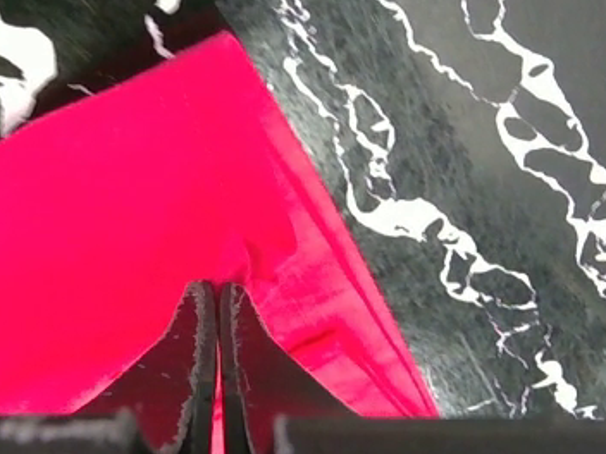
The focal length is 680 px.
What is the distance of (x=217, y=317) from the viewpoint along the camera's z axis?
122 millimetres

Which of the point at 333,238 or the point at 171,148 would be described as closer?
the point at 171,148

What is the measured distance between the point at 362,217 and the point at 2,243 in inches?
4.73

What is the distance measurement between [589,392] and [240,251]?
0.537 ft

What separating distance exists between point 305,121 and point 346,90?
16mm

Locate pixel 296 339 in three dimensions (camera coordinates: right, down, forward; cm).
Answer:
(-0.3, 4.1, 24.6)

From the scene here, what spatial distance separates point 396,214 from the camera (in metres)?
0.237

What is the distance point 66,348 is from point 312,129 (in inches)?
4.48

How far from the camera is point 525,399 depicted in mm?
287

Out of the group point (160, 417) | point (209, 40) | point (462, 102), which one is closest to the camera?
point (160, 417)

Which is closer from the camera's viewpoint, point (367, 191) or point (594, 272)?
point (367, 191)

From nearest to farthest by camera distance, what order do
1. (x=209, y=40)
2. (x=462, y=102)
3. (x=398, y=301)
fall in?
(x=209, y=40), (x=462, y=102), (x=398, y=301)

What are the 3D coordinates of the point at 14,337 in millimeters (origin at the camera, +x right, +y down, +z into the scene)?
(-99, 38, 223)

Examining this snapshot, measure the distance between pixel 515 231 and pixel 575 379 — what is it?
0.078 m

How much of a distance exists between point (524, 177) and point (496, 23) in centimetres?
5.6

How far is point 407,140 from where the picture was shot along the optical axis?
0.743ft

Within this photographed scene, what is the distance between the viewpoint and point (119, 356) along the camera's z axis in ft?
0.776

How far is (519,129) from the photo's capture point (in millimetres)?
233

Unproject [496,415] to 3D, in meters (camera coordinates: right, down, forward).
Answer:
(0.079, 0.077, 0.288)

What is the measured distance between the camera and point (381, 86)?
21.7 centimetres

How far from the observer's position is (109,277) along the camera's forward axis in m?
0.221

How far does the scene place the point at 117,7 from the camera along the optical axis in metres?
0.190

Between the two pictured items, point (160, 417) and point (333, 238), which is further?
point (333, 238)
